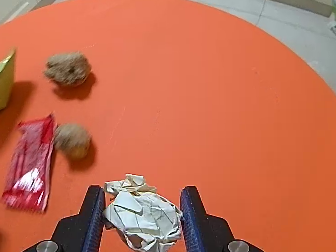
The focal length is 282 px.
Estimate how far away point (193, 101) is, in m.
0.200
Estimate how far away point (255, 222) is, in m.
0.148
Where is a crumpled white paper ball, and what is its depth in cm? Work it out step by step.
Location: (145, 219)
Edges: (122, 239), (160, 195)
Span in pixels = √((160 − 122)² + (239 − 195)²) = 58 px
Real span ≈ 2.2 cm
Distance from the camera = focal length × real span ÷ span in pixels = 282 × 2.2 ÷ 58 = 10.7 cm
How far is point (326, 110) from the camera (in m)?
0.173
